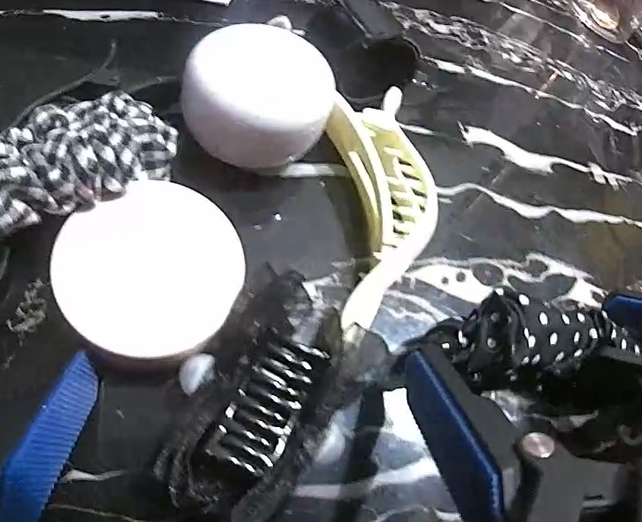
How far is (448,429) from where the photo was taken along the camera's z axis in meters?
0.09

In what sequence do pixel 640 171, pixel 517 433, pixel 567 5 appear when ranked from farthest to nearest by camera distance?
1. pixel 567 5
2. pixel 640 171
3. pixel 517 433

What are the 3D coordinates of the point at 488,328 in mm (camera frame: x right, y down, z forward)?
(50, 21, 132)

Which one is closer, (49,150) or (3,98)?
(49,150)

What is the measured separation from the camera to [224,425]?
9.5 centimetres

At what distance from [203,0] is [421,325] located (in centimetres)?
18.0

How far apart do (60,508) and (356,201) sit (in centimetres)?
13.8

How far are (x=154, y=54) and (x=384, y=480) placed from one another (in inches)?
7.25

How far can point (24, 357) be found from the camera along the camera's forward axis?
0.365 feet

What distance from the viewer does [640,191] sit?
0.23 m

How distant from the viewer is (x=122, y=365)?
119 mm

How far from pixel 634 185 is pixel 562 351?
0.16 meters

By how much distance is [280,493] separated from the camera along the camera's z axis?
0.09 meters

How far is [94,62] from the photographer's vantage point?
6.56 inches

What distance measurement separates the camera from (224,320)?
114 millimetres

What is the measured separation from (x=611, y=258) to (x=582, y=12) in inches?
10.60

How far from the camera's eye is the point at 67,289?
103mm

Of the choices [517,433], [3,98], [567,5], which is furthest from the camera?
[567,5]

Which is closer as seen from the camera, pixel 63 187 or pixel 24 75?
pixel 63 187

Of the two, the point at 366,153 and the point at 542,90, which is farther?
the point at 542,90

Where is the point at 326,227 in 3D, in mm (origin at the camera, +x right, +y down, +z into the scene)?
(2, -11, 159)

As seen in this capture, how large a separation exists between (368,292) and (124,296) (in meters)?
0.06

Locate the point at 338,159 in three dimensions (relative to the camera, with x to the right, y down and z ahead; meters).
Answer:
(0.007, -0.038, 0.174)
